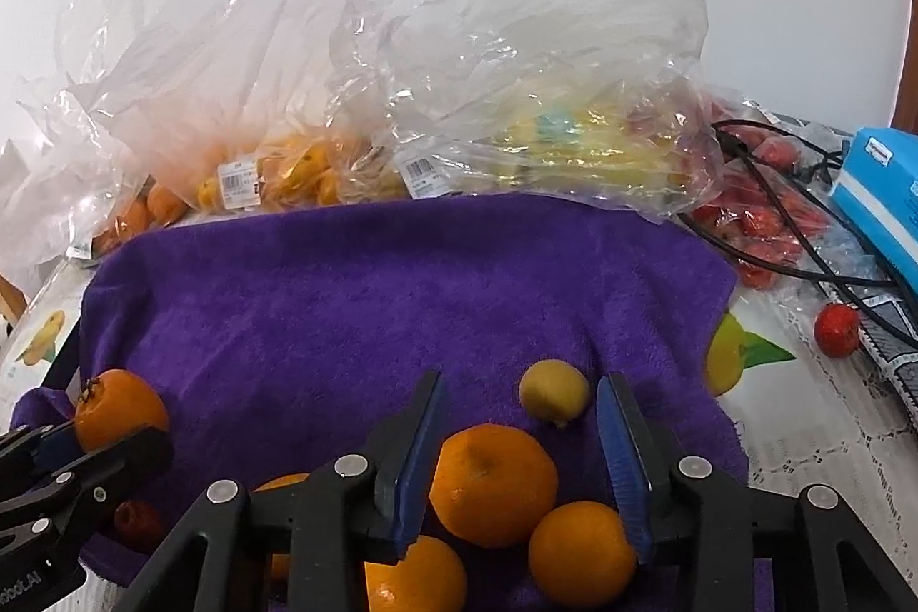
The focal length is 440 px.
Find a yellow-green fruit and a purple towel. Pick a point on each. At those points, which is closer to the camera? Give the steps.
Yellow-green fruit: at (551, 389), depth ~ 15.3 cm
Purple towel: at (278, 334), depth ~ 20.2 cm
Comparison: 15.3 < 20.2
Closer: yellow-green fruit
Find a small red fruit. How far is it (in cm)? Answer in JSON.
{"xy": [837, 325], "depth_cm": 17.0}
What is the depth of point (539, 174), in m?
0.219
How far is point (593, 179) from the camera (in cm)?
20.4
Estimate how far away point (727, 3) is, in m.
0.304
